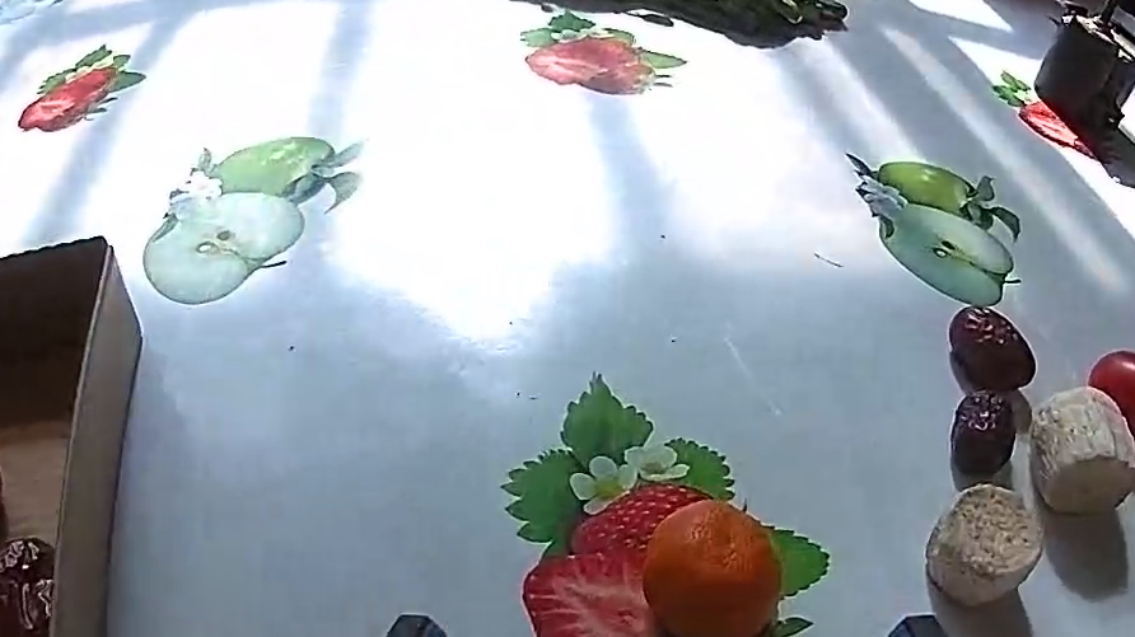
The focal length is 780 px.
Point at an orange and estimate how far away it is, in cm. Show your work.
Position in the image: (710, 560)
Edge pixels: (643, 574), (780, 574)
Apparent span = 780 - 643 = 137 px
True span ~ 3.0 cm
Depth = focal length * true span / apparent span = 780 * 3.0 / 137 = 17.1 cm
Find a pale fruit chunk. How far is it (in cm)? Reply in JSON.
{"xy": [1086, 455], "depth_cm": 19.4}
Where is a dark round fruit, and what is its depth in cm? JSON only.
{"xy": [993, 352], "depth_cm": 23.2}
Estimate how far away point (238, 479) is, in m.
0.181
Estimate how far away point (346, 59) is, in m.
0.312
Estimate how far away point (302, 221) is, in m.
0.241
